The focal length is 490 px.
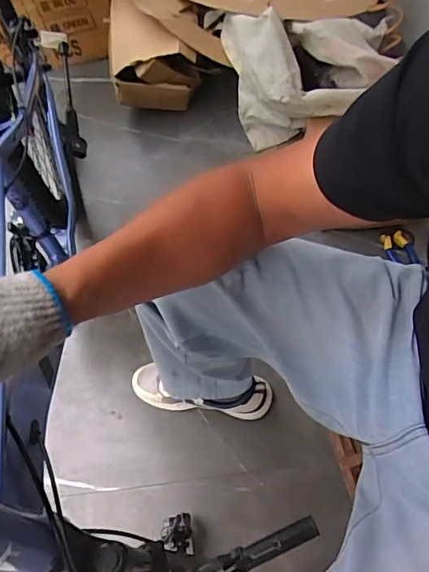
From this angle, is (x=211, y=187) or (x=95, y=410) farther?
(x=95, y=410)

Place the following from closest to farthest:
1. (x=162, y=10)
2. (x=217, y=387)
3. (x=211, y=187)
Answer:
(x=211, y=187)
(x=217, y=387)
(x=162, y=10)

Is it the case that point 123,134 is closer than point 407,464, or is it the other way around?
point 407,464

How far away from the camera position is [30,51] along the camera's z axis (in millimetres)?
1005

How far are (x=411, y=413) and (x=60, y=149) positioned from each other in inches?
34.26

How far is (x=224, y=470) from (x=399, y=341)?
19.80 inches

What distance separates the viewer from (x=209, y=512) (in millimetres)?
861

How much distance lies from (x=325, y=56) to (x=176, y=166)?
44.9cm

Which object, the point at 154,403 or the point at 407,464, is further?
the point at 154,403

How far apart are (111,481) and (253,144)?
864 millimetres

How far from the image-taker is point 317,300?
0.534 meters

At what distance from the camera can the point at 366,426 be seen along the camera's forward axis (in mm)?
524

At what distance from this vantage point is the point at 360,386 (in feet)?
1.731

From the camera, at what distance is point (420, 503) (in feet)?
1.554

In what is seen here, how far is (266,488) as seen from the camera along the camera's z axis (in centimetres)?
87.2

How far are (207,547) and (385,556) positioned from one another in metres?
0.462

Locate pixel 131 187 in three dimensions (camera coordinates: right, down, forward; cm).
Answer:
(-21.6, -25.8, 130.1)

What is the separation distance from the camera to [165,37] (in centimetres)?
119.8

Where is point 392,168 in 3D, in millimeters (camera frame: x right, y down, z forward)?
(120, -79, 330)

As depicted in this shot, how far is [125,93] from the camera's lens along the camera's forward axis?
130.7cm

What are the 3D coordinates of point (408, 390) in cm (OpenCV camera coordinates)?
(19.7, 10.7, 48.8)

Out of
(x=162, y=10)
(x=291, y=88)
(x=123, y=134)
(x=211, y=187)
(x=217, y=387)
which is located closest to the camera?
(x=211, y=187)

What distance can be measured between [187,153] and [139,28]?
1.020ft
